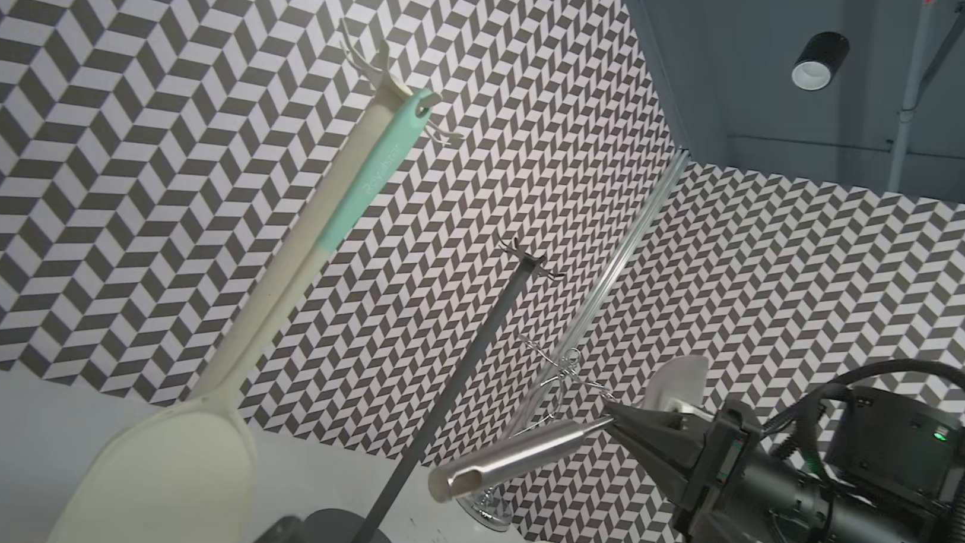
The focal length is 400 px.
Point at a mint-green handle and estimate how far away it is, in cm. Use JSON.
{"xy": [397, 140], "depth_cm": 25.2}
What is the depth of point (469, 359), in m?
0.49
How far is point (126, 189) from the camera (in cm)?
42.4
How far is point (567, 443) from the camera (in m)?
0.24
